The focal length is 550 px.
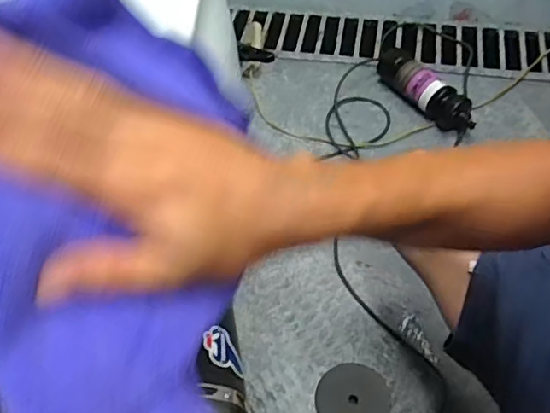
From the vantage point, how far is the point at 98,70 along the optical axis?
27.9 cm

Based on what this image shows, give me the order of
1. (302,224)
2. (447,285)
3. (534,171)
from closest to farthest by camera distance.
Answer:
(302,224) < (534,171) < (447,285)

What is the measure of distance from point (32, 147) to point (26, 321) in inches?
3.12

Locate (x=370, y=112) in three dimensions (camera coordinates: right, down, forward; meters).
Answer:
(0.226, -0.224, 1.293)

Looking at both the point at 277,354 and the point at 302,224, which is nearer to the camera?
the point at 302,224

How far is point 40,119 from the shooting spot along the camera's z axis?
25.8 centimetres

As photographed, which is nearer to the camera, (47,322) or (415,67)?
(47,322)

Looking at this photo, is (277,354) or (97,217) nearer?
(97,217)

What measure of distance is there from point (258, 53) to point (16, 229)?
2.192 ft

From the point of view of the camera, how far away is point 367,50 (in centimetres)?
147.6

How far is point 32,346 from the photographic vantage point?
0.244 metres

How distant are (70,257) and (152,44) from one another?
0.128m

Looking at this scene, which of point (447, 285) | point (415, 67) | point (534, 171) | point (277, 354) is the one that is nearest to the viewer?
point (534, 171)

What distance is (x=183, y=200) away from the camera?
0.279 metres

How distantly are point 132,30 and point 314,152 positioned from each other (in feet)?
3.062

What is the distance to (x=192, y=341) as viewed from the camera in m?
0.290

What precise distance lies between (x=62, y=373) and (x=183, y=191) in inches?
4.04

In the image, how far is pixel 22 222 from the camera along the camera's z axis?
9.66 inches

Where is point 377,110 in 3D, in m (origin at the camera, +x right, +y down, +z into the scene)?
(0.243, -0.229, 1.298)

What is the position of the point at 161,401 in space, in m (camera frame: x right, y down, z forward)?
(-0.058, 0.100, 0.278)

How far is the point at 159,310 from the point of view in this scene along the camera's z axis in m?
0.277

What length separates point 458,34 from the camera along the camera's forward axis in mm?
1455

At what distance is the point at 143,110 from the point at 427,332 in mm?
807
